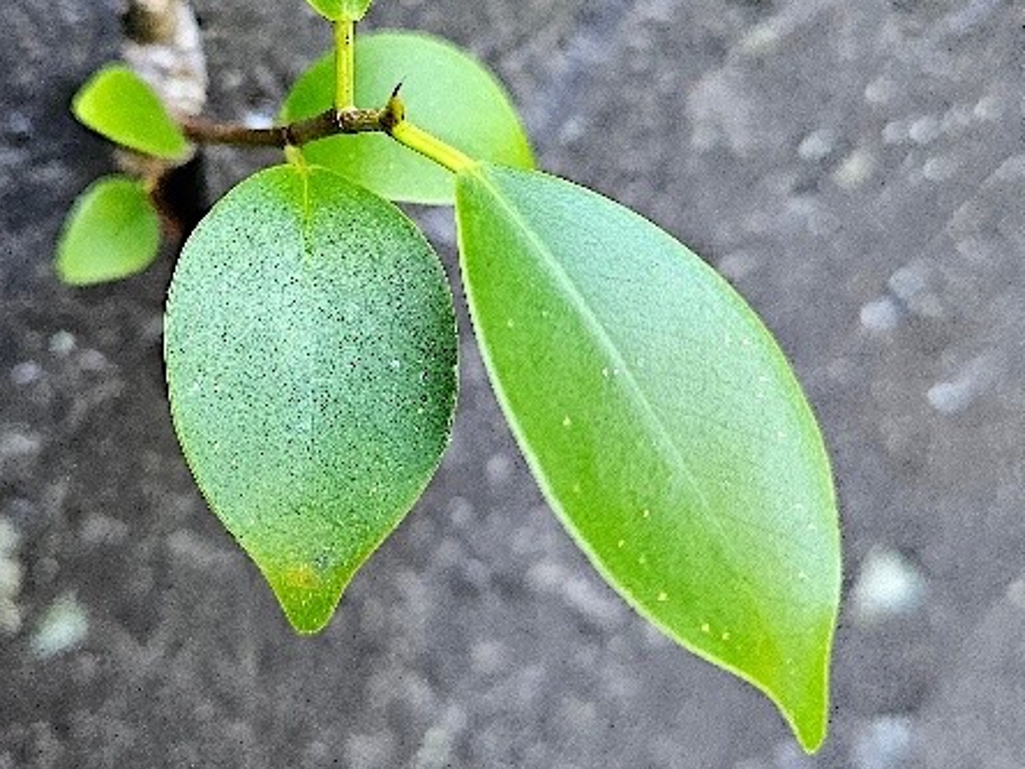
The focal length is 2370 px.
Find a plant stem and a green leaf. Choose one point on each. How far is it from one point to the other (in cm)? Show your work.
Plant stem: at (331, 128), depth ~ 23.7 cm
Green leaf: at (661, 430), depth ~ 21.7 cm
Difference in the image plane ~ 4.2 cm
Depth difference = 23.7 - 21.7 = 2.0 cm
Straight-line distance = sqrt(difference in the image plane**2 + depth difference**2) = sqrt(4.2**2 + 2.0**2) = 4.7 cm
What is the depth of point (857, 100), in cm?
33.0
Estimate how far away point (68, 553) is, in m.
0.305
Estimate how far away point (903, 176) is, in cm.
33.6
